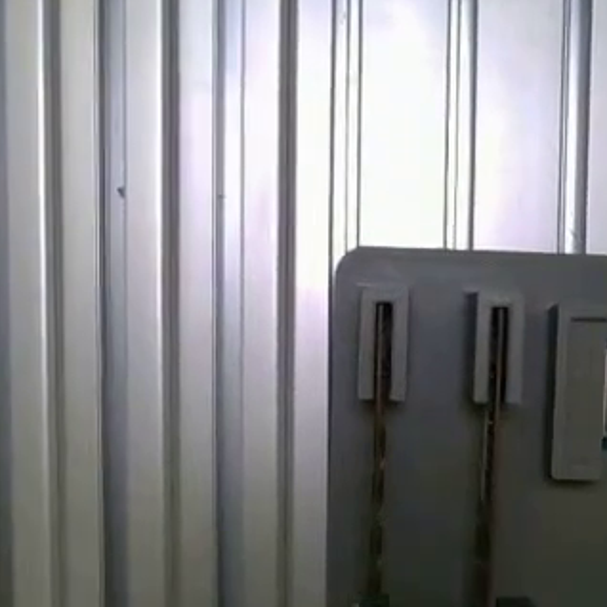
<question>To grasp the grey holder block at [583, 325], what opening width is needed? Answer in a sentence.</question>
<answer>I'd estimate 1.8 cm.</answer>
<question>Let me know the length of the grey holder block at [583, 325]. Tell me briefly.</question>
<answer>close to 5.8 cm</answer>
